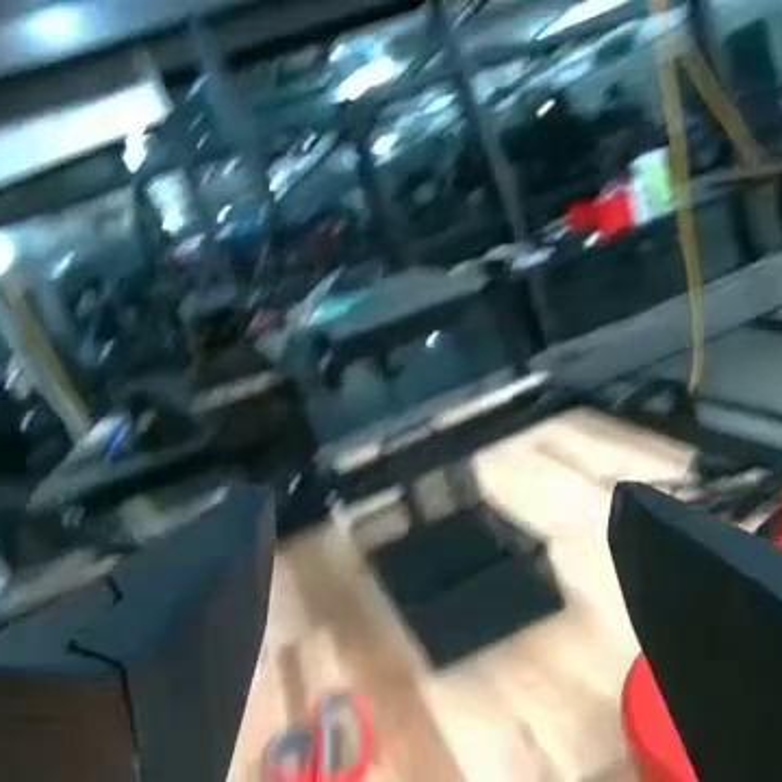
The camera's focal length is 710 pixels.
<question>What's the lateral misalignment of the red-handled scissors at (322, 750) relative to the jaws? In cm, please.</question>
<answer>left 5.1</answer>
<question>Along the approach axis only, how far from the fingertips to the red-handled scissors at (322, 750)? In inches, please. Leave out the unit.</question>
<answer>9.0</answer>
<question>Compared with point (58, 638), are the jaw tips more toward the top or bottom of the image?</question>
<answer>top</answer>
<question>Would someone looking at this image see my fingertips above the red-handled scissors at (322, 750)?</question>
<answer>yes</answer>
